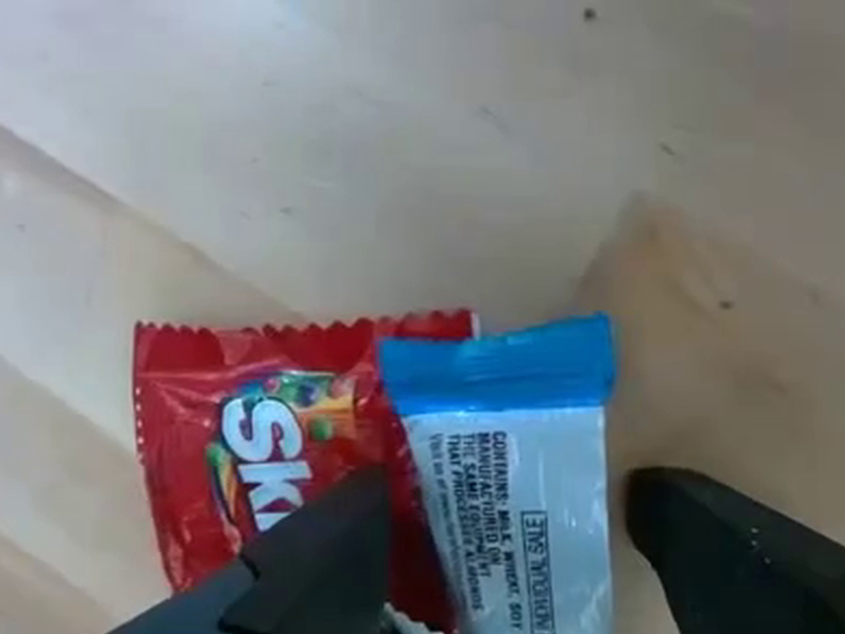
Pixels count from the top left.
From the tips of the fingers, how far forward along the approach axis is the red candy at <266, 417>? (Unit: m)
0.011 m
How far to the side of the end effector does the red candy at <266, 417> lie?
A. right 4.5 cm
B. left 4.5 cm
B
